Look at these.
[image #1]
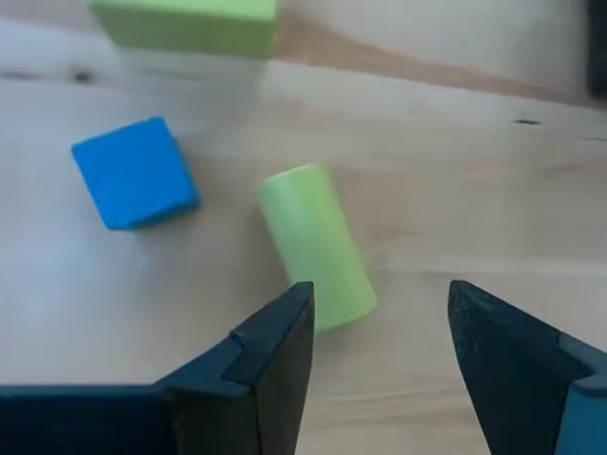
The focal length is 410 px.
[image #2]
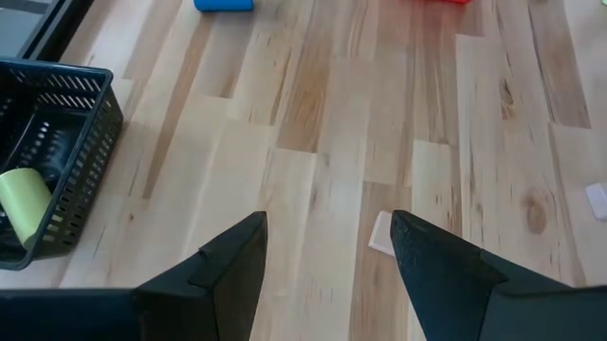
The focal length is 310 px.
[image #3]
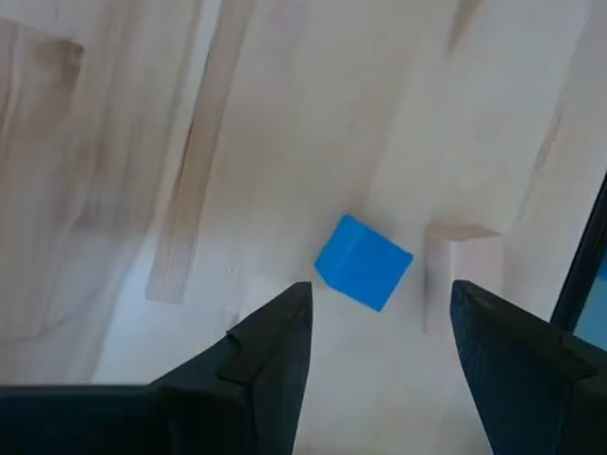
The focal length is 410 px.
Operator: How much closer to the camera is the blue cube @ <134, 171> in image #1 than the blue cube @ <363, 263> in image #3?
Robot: 42 millimeters
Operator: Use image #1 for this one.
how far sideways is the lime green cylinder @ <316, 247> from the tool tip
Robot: left: 22 millimeters
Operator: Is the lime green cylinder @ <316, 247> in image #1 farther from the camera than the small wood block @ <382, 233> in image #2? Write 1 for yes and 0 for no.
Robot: 0
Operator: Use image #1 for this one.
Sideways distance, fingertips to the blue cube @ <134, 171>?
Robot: left: 81 millimeters
